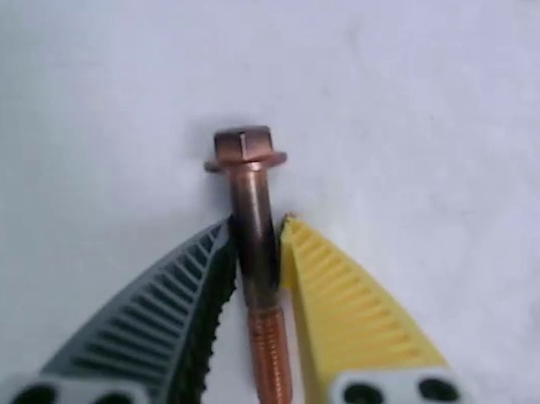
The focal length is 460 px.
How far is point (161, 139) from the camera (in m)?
0.117
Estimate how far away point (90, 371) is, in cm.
7.7
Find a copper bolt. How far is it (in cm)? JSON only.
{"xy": [249, 191], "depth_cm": 10.6}
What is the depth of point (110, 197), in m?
0.120
